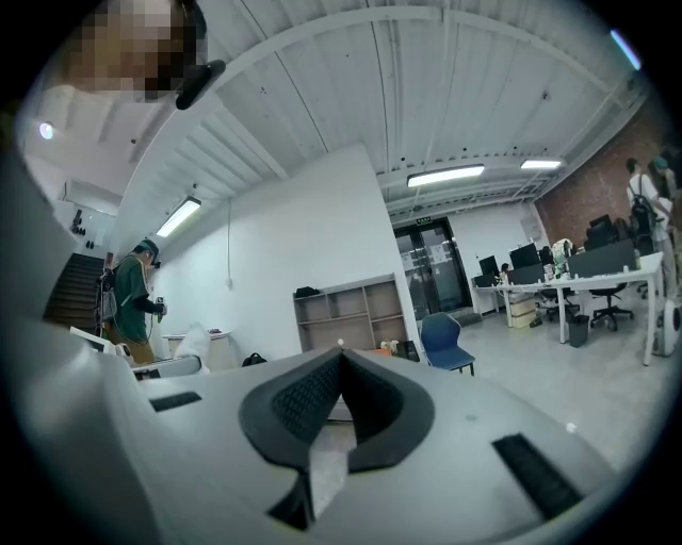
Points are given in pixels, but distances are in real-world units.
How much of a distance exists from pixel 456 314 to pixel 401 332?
10.018ft

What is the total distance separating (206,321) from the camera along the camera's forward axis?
177.7 cm

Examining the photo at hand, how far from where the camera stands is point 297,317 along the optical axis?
1.328m

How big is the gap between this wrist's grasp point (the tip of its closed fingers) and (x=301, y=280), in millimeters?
1445

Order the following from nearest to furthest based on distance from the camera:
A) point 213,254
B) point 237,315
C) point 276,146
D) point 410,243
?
point 276,146
point 237,315
point 213,254
point 410,243

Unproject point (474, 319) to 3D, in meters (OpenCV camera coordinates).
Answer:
(3.036, 1.226, 2.982)

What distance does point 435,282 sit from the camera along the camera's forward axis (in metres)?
3.503

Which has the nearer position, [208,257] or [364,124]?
[364,124]

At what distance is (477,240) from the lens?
3.221m

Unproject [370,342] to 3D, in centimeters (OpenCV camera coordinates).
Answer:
(22.6, 63.6, 126.2)

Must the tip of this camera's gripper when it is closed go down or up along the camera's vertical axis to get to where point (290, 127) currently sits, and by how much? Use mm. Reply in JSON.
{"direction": "up", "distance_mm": 1453}

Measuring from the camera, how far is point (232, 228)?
1.845 metres

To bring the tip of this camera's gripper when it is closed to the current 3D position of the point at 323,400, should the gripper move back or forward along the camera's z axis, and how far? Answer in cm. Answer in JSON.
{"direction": "back", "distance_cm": 2.7}

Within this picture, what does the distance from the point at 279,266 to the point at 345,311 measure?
810 mm

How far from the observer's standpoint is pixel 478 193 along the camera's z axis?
2.764m

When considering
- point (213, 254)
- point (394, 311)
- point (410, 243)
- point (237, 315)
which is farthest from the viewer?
point (410, 243)

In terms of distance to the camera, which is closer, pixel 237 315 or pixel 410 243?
pixel 237 315

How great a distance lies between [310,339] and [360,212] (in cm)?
126.8

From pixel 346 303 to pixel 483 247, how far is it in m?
3.922

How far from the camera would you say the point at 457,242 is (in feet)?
11.126

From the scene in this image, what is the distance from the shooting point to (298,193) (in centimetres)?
164.1

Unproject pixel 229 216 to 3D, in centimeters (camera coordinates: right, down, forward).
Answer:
(-159.3, -70.8, 190.0)

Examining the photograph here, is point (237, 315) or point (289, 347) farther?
point (237, 315)

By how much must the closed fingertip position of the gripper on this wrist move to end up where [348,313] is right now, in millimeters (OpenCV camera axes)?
(54, 348, 1236)

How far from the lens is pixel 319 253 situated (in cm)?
148.1

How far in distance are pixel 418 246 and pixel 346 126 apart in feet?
10.283

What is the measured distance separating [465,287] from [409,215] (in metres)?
2.212
